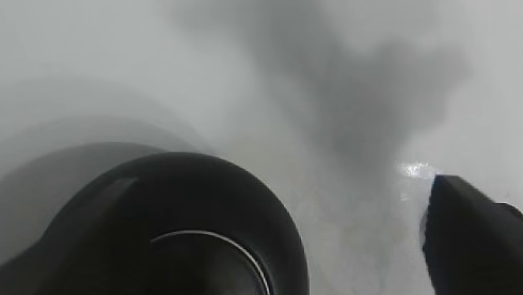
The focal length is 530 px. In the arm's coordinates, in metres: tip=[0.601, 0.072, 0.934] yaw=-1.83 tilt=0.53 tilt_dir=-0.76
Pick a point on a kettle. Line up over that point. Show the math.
Kettle: at (175, 260)
Spot straight below the gripper: (194, 165)
Error right in the picture ~ -0.010 m
Error up in the picture ~ -0.039 m
Picture right, in the arm's axes = (cos(yaw), sin(yaw)) = (cos(-1.83), sin(-1.83)) = (-0.256, -0.967)
Picture up, in the arm's axes = (-sin(yaw), cos(yaw)) = (0.967, -0.256)
Move = error right * picture right + error up * picture up = -0.010 * (-0.256, -0.967) + (-0.039) * (0.967, -0.256) = (-0.035, 0.020) m
Target = tip + move = (0.601, 0.072) + (-0.035, 0.020) = (0.566, 0.092) m
Distance to move = sqrt((-0.035)**2 + 0.020**2) = 0.040 m
Lined up to begin with (within 0.02 m)? 0.040 >= 0.02, so no
